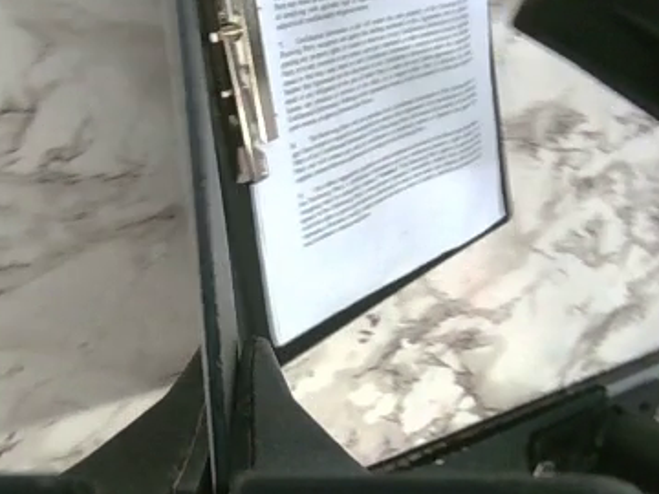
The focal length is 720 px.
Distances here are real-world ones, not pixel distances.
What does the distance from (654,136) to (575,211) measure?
12.5 cm

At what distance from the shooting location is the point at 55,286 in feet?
1.017

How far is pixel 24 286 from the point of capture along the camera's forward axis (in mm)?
301

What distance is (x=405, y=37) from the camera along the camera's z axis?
0.393 meters

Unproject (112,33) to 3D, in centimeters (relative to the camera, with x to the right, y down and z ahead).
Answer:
(-9.7, -9.5, 31.5)

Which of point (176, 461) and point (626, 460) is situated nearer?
point (176, 461)

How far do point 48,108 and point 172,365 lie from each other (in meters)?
0.136

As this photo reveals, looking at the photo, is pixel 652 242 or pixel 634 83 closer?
pixel 634 83

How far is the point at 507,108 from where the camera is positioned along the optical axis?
0.498m

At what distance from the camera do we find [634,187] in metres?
0.614

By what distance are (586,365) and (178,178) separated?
40.2cm

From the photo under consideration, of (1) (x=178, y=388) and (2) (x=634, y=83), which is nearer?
(1) (x=178, y=388)

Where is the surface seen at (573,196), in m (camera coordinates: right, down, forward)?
(0.184, -0.038, 0.559)

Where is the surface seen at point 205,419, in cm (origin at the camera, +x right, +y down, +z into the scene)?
(-1.7, 2.4, 9.7)

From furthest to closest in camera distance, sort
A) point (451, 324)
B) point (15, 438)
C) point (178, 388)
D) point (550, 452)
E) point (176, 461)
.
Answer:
point (550, 452), point (451, 324), point (15, 438), point (178, 388), point (176, 461)

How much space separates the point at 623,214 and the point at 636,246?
36mm

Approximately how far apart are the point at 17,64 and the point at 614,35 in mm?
235

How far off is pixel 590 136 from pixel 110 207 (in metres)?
0.390

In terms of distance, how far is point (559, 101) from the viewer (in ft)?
1.755

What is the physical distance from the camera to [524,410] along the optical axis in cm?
54.9

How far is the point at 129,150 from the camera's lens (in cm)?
32.5

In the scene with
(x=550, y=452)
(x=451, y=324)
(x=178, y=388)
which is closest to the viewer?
(x=178, y=388)

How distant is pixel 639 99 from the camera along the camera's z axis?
274 mm
